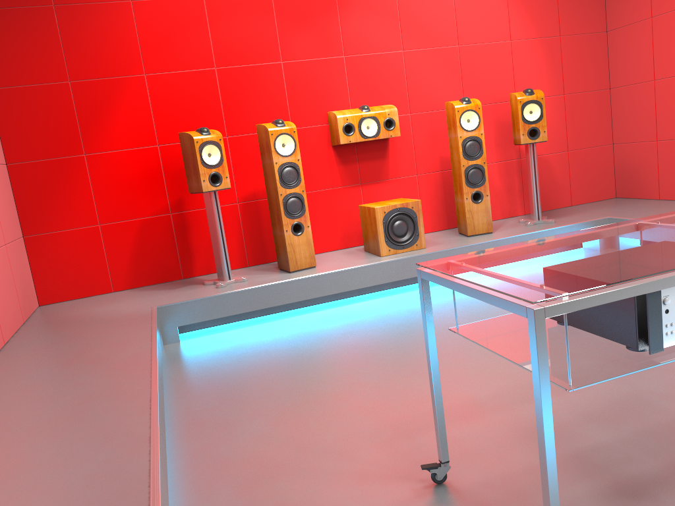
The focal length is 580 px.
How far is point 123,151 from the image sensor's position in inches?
164

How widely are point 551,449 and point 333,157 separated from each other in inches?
143

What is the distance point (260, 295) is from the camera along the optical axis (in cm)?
378

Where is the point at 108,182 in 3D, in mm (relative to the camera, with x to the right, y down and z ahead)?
(-1630, -504, 4160)

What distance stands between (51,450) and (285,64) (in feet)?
11.0

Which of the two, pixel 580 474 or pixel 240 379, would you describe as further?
pixel 240 379

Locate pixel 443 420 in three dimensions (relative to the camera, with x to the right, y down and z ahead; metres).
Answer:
(0.32, 0.50, 1.74)

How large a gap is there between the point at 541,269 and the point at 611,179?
459 centimetres

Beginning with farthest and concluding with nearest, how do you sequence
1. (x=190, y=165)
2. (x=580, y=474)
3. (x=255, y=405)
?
(x=190, y=165), (x=255, y=405), (x=580, y=474)

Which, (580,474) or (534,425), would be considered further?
(534,425)

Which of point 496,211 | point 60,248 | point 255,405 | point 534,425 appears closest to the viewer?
point 534,425

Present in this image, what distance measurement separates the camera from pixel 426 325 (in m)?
1.69

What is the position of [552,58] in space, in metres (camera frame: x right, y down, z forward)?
(1.88, -1.70, 5.11)

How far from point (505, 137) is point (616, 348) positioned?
3935 millimetres

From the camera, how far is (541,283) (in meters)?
1.29

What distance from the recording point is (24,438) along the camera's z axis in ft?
6.32

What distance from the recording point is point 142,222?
426 centimetres

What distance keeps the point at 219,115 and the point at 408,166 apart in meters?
1.57

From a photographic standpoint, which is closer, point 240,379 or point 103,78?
point 240,379

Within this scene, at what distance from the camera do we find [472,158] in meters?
4.41

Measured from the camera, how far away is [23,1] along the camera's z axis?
3.87 meters

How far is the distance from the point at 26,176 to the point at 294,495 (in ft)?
10.5

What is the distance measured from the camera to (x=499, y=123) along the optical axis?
198 inches
